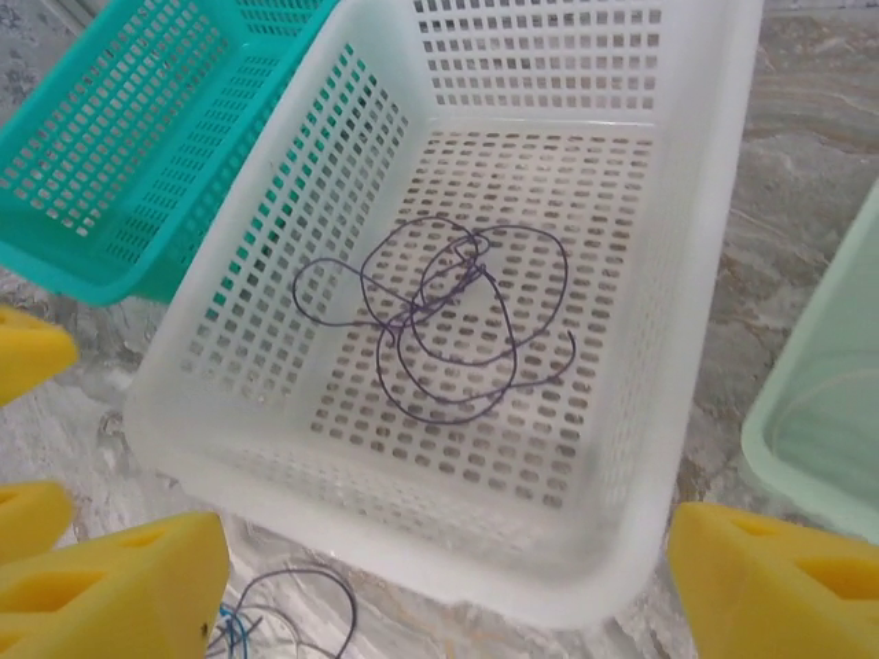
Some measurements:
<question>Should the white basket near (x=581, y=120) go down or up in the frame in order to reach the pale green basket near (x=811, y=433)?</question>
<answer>down</answer>
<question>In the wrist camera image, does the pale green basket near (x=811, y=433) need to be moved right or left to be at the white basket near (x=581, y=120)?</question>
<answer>left</answer>
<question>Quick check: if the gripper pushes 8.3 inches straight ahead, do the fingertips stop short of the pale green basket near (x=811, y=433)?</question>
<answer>no</answer>
